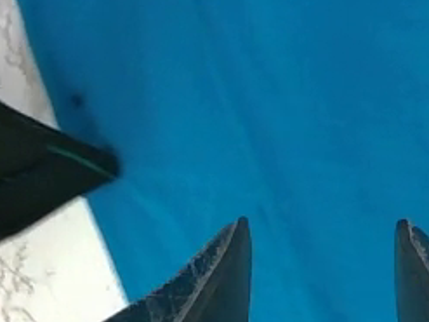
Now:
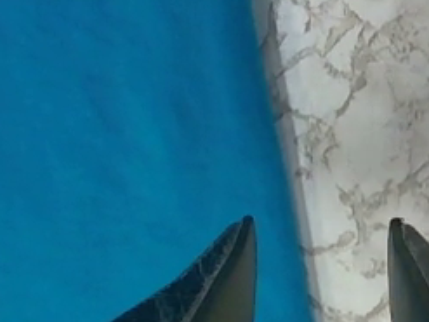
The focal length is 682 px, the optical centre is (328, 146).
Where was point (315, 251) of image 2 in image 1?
hidden
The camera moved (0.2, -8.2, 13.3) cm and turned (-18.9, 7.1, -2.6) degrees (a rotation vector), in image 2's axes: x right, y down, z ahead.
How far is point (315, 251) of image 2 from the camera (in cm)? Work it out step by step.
Match in image 1: hidden, so can't triangulate
Estimated depth: about 18.1 cm
